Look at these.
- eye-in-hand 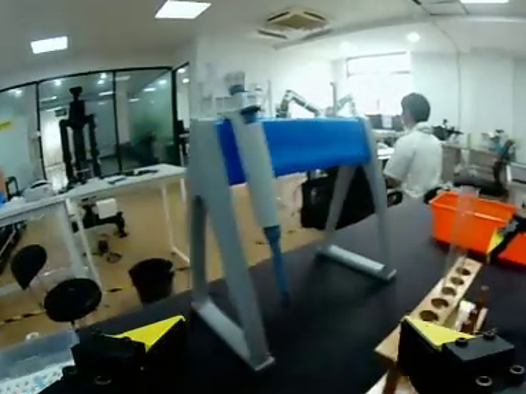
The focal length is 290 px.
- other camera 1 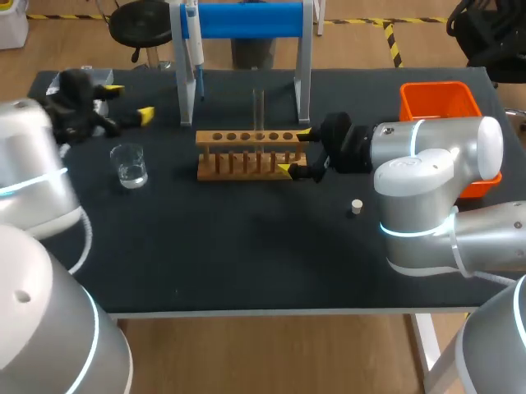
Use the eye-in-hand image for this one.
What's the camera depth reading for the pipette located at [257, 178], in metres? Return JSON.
{"value_m": 0.28}

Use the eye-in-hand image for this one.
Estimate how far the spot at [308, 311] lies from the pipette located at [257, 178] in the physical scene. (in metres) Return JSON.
{"value_m": 0.23}

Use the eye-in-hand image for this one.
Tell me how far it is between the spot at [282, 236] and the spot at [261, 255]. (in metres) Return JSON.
{"value_m": 0.40}

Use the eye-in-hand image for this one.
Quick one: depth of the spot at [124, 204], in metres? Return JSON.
{"value_m": 3.97}

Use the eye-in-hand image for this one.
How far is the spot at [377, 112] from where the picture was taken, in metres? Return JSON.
{"value_m": 5.62}

